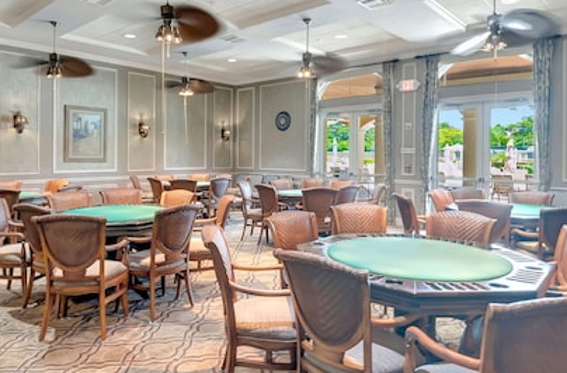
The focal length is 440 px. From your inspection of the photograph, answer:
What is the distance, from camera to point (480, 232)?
3.32 meters

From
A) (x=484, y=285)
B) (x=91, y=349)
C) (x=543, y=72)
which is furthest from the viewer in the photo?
(x=543, y=72)

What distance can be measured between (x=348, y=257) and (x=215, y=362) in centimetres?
121

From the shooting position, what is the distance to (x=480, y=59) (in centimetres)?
750

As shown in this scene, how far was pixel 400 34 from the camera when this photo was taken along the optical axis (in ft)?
22.8

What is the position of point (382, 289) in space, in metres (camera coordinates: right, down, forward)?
(0.43, 0.45, 1.95)

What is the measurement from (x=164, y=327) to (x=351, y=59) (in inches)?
270

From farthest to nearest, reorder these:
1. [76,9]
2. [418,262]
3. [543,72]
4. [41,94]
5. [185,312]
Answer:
1. [41,94]
2. [543,72]
3. [76,9]
4. [185,312]
5. [418,262]

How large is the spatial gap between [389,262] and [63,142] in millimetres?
7791

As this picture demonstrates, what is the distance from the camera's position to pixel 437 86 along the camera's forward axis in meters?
7.93

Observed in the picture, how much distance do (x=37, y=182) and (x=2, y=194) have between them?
2898 millimetres

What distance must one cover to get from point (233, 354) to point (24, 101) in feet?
24.4

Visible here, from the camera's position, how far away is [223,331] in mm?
3459

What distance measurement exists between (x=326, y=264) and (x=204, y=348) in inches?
71.2

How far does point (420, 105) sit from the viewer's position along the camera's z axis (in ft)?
26.9

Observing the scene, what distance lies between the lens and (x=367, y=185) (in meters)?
9.29

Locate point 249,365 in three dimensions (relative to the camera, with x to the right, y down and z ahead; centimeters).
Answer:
(-18, 93, 233)

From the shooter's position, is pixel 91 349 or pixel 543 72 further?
pixel 543 72

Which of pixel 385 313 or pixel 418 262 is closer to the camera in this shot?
pixel 418 262

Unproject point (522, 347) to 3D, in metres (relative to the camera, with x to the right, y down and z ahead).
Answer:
(0.72, 0.48, 1.36)

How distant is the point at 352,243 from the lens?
2924 millimetres

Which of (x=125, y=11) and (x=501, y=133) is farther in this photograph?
(x=501, y=133)

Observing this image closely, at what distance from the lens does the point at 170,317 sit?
3.77m
